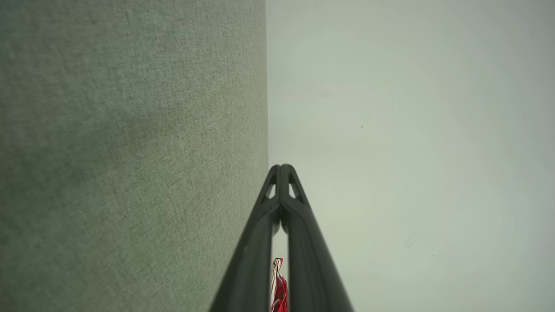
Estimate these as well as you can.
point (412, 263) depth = 44.2 cm
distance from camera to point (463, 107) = 32.5 cm
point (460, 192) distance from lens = 37.1 cm
